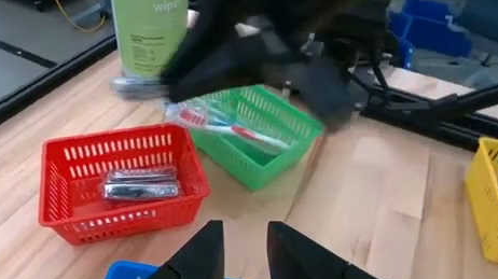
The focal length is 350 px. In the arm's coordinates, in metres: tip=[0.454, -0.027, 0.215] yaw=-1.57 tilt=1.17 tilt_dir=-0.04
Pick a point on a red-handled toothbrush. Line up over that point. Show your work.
Red-handled toothbrush: at (229, 128)
Where the gripper would land: below the image
Offset right in the image: about 0.017 m
Offset up in the image: about 0.253 m
Image right, in the arm's axes = (cos(yaw), sin(yaw)) = (cos(-1.57), sin(-1.57)) = (0.001, -1.000)
Image up, in the arm's axes = (-sin(yaw), cos(yaw)) = (1.000, 0.001)
Move = offset right * image right + offset up * image up = 0.017 * (0.001, -1.000) + 0.253 * (1.000, 0.001) = (0.253, -0.017) m
New position = tip + move = (0.454, -0.027) + (0.253, -0.017) = (0.707, -0.044) m
Distance to move = sqrt(0.253^2 + (-0.017)^2) = 0.254 m
Lined up to begin with (within 0.02 m)? 0.254 >= 0.02, so no
